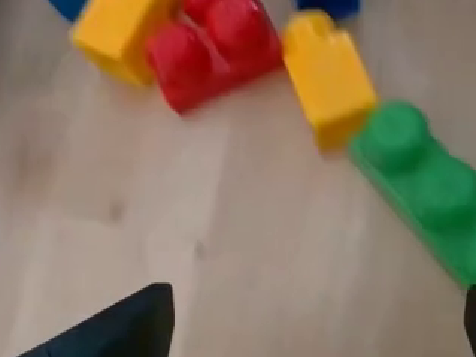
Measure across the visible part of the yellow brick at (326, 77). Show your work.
Physical span: about 3.1 cm
Opposite edges: (295, 90), (362, 64)
Span in the image = sqrt((362 - 295)^2 + (90 - 64)^2) = 72 px
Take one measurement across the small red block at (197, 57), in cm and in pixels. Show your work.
Physical span: about 5.8 cm
Opposite edges: (157, 78), (269, 22)
Span in the image = sqrt((269 - 157)^2 + (78 - 22)^2) = 125 px
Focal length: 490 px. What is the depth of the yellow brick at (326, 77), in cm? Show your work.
Distance from the camera = focal length * physical span / span in the image = 490 * 3.1 / 72 = 21.1 cm
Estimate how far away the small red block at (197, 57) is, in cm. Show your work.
Distance from the camera = focal length * physical span / span in the image = 490 * 5.8 / 125 = 22.7 cm
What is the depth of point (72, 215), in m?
0.256
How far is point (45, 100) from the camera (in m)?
0.270
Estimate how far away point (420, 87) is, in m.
0.236
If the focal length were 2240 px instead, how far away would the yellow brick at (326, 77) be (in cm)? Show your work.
Distance from the camera = focal length * physical span / span in the image = 2240 * 3.1 / 72 = 96.4 cm
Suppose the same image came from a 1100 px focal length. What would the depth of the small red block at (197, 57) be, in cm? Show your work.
Distance from the camera = focal length * physical span / span in the image = 1100 * 5.8 / 125 = 51.0 cm
